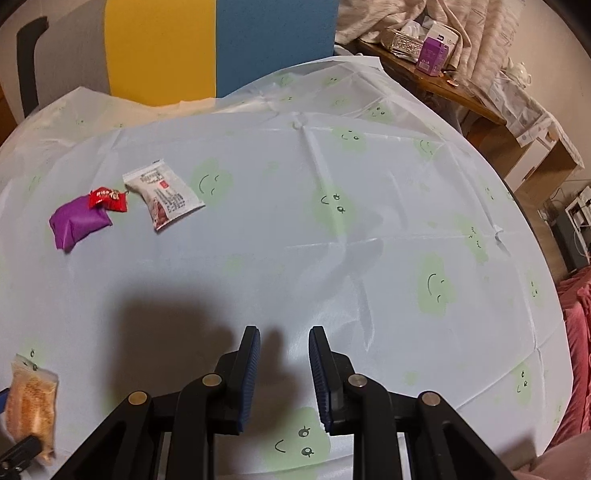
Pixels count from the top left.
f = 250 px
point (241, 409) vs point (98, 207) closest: point (241, 409)
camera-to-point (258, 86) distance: 64.9 centimetres
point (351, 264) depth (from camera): 19.8 centimetres
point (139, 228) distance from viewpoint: 19.0 centimetres
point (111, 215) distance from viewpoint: 19.2 centimetres
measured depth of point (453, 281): 20.5 centimetres
